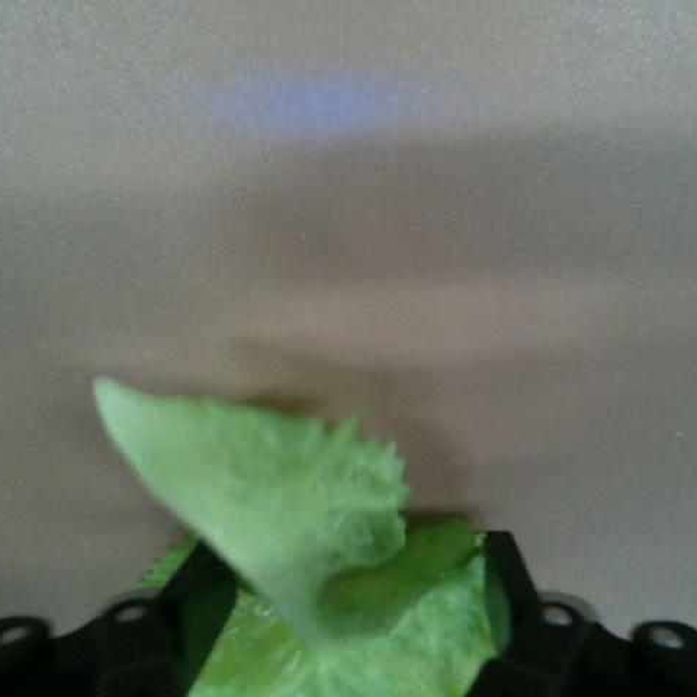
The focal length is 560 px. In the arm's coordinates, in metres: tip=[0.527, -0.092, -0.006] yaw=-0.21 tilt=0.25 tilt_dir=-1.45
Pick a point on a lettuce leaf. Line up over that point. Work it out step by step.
Lettuce leaf: at (355, 606)
Spot straight below the gripper: (364, 555)
Error right in the picture ≈ -0.003 m
Error up in the picture ≈ 0.014 m (measured parallel to the ground, though from here the point appears below the landing spot)
Picture right, in the arm's axes = (cos(yaw), sin(yaw)) = (cos(-0.21), sin(-0.21)) = (0.978, -0.208)
Picture up, in the arm's axes = (-sin(yaw), cos(yaw)) = (0.208, 0.978)
Move = error right × picture right + error up × picture up = -0.003 × (0.978, -0.208) + 0.014 × (0.208, 0.978) = (0.000, 0.014) m
Target = tip + move = (0.527, -0.092) + (0.000, 0.014) = (0.527, -0.078) m
Distance to move = √(0.000² + 0.014²) = 0.014 m
Lined up already (within 0.02 m)? 0.014 < 0.02, so yes
